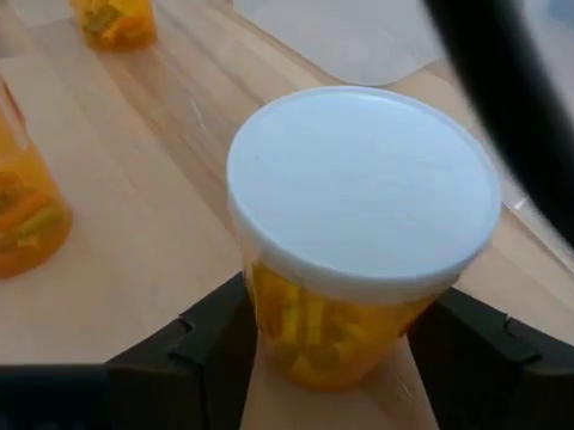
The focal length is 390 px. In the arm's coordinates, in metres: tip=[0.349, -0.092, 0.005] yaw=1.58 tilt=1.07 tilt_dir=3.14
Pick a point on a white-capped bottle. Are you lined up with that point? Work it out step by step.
White-capped bottle: at (361, 227)
Going straight down, the gripper lands at: (336, 283)
Offset right in the image ≈ -0.002 m
Offset up in the image ≈ -0.020 m, ignoring height (the point only appears above the landing spot because of the viewpoint)
Image right, in the arm's axes = (cos(yaw), sin(yaw)) = (cos(1.58), sin(1.58)) = (-0.009, 1.000)
Image up, in the arm's axes = (-sin(yaw), cos(yaw)) = (-1.000, -0.009)
Move = offset right × image right + offset up × image up = -0.002 × (-0.009, 1.000) + (-0.020) × (-1.000, -0.009) = (0.020, -0.002) m
New position = tip + move = (0.349, -0.092) + (0.020, -0.002) = (0.369, -0.094) m
Distance to move = √(0.020² + (-0.002)²) = 0.02010 m
Lined up (within 0.02 m)? 0.02010 ≥ 0.02, so no
